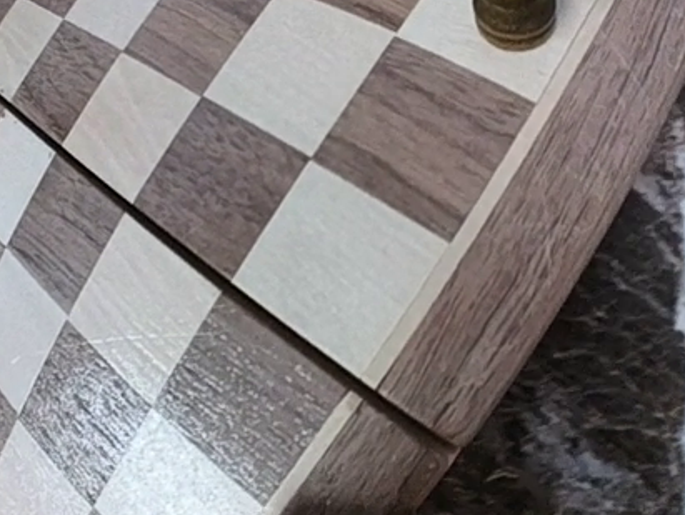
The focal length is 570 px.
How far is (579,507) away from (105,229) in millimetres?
119

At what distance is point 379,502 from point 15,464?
0.091 meters

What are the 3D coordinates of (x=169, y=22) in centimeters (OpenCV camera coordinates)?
(-4.3, -5.8, 12.9)

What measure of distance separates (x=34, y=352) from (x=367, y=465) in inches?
3.30

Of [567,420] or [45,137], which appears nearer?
[567,420]

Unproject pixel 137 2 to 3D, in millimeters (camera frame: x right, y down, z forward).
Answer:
(-54, -67, 134)

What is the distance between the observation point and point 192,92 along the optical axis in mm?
123

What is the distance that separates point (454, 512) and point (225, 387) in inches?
2.11

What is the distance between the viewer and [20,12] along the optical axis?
0.150 meters

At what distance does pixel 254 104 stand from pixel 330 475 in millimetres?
76

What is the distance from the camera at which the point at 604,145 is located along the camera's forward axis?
9.6 centimetres

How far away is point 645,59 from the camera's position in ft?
0.314

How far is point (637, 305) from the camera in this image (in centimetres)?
10.5

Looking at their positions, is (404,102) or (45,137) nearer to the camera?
(404,102)

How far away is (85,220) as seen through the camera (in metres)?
0.124

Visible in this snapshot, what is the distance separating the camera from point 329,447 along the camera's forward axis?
0.324 ft

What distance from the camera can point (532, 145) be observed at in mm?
100

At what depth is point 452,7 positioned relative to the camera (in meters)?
0.109

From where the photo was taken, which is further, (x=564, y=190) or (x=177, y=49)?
(x=177, y=49)

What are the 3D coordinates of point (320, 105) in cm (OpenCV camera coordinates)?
(-0.4, -3.1, 11.3)

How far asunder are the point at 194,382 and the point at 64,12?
11.4 centimetres
